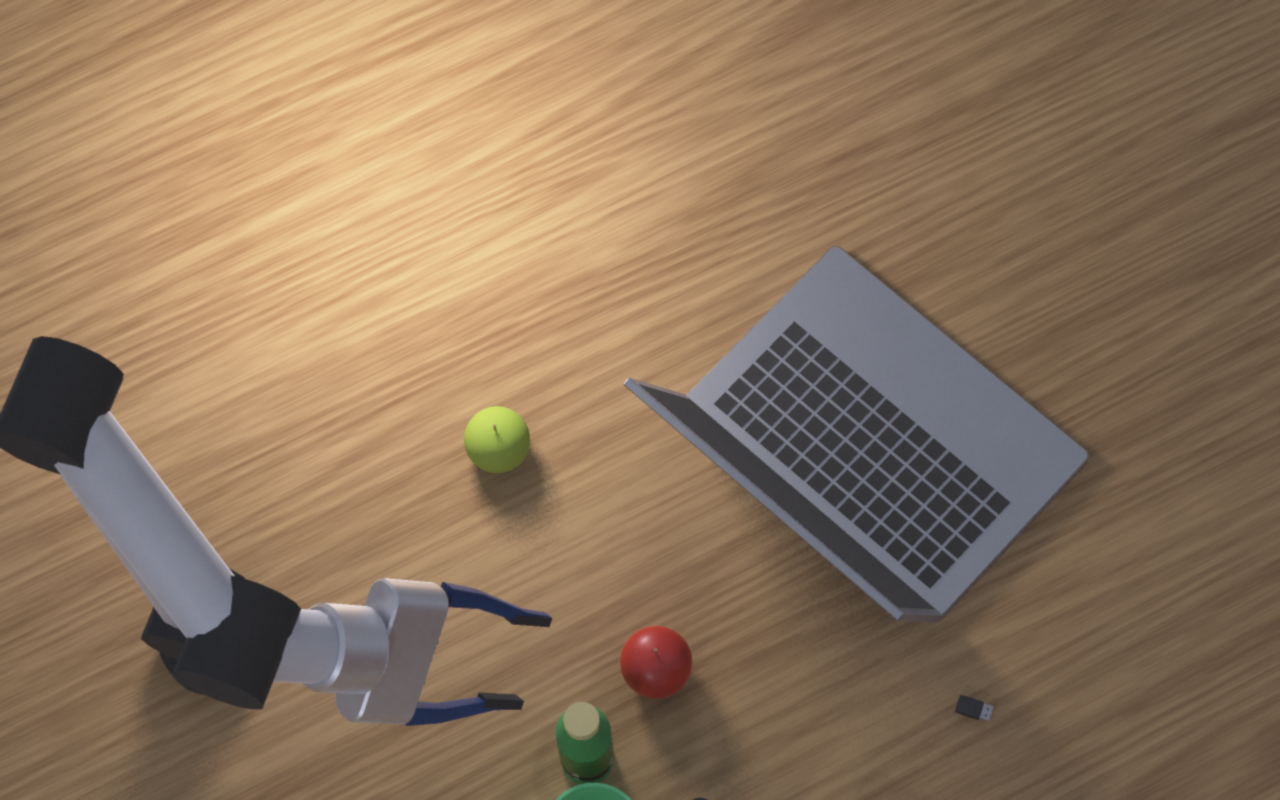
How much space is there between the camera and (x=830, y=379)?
2.784 metres

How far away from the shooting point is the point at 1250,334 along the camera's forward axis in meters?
2.805

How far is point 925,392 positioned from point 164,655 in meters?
0.730

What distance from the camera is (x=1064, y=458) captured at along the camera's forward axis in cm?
275.3

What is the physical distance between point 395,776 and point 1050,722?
583 mm

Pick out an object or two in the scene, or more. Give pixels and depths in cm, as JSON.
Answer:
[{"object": "plug", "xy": [973, 708], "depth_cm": 267.6}, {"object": "bottle", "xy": [585, 743], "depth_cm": 256.1}]

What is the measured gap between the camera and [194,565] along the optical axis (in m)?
2.171

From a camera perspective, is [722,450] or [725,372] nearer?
[722,450]

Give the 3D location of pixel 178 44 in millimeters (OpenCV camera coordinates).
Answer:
(-449, -346, 2936)

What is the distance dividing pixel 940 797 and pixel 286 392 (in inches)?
27.86

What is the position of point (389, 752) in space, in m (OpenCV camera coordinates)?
(-0.222, 0.313, 2.681)

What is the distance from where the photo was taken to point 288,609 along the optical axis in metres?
2.197

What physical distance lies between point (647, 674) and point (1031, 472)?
0.404m

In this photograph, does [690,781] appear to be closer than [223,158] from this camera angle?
Yes

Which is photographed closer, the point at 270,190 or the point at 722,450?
the point at 722,450

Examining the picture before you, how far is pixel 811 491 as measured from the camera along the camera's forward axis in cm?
274.7

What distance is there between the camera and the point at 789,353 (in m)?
2.796

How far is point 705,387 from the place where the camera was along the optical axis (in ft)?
9.138
